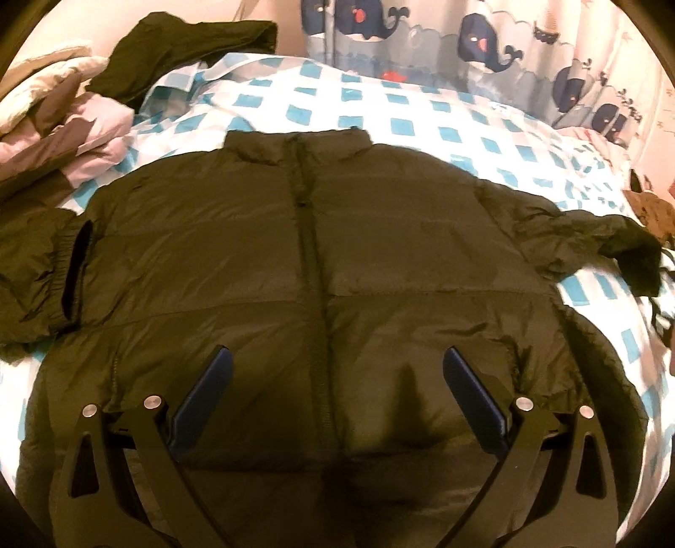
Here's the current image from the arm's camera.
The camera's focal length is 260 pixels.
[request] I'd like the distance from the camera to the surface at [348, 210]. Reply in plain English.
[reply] The distance from the camera to the surface at [348, 210] is 0.269 m.
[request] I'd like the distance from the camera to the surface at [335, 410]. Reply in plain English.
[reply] The distance from the camera to the surface at [335, 410] is 0.140 m.
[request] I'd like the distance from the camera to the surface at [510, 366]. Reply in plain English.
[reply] The distance from the camera to the surface at [510, 366] is 0.172 m.
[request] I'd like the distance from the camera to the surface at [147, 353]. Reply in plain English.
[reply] The distance from the camera to the surface at [147, 353] is 0.143 m.
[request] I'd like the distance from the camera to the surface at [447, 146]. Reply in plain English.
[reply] The distance from the camera to the surface at [447, 146] is 0.502 m.
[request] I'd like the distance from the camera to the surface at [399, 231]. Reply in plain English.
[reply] The distance from the camera to the surface at [399, 231] is 0.250 m.
